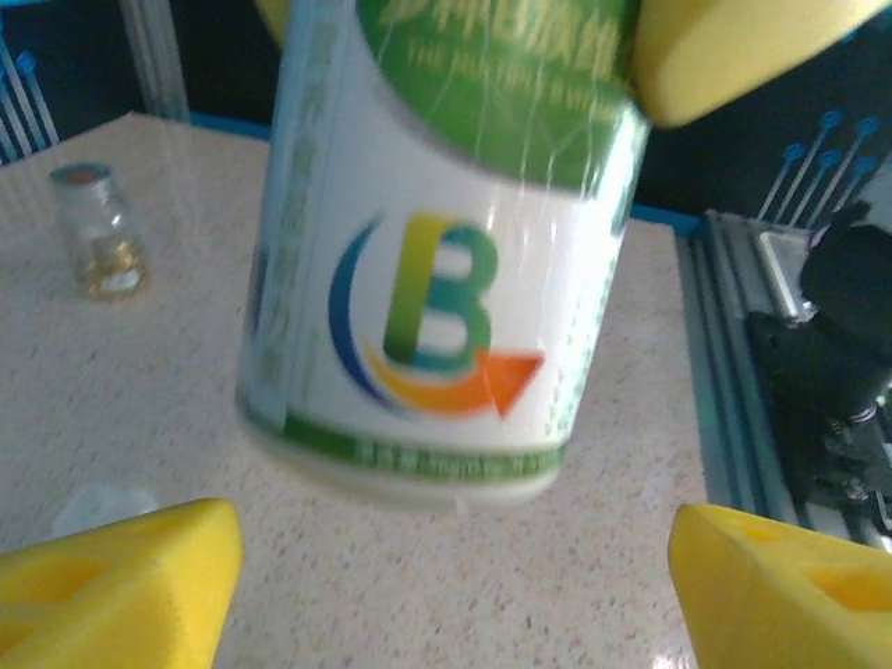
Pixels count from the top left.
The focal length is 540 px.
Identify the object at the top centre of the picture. It is a white and green bottle with a colourful letter B and an orange arrow on its label.
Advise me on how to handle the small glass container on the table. Grip it gently around its sides and keep it upright, since glass can break if squeezed or dropped.
Sanity check: how long is the small vial at (98, 230) really? ~9.9 cm.
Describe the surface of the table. It is a pale, pinkish-beige tabletop covered in small darker speckles.
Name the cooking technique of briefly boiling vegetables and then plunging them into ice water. Blanching
